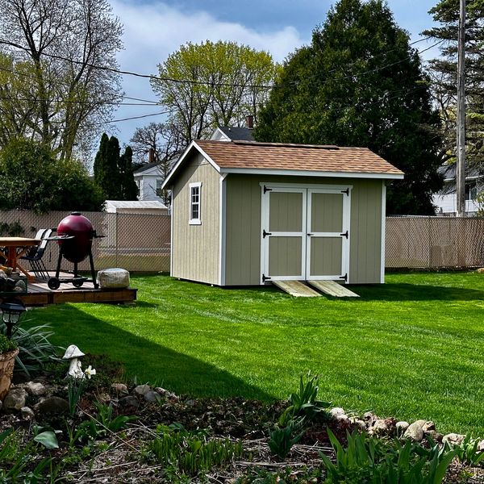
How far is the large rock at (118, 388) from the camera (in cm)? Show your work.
Edges: (111, 388), (127, 388)
True size: about 10.5 cm
Size in pixels = 127 - 111 = 16 px
Focal length: about 690 px
Distance from the camera = focal length * true size / size in pixels = 690 * 10.5 / 16 = 452.8 cm
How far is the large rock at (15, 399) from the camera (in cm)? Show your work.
Edges: (3, 399), (26, 399)
True size: about 13.4 cm
Size in pixels = 26 - 3 = 23 px
Distance from the camera = focal length * true size / size in pixels = 690 * 13.4 / 23 = 402.0 cm
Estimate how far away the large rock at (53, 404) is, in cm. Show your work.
Edges: (34, 407), (68, 404)
True size: about 20.0 cm
Size in pixels = sqrt((68 - 34)^2 + (407 - 404)^2) = 34 px
Distance from the camera = focal length * true size / size in pixels = 690 * 20.0 / 34 = 405.9 cm
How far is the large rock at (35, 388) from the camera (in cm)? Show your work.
Edges: (24, 387), (46, 390)
True size: about 13.9 cm
Size in pixels = sqrt((46 - 24)^2 + (390 - 387)^2) = 22 px
Distance from the camera = focal length * true size / size in pixels = 690 * 13.9 / 22 = 436.0 cm
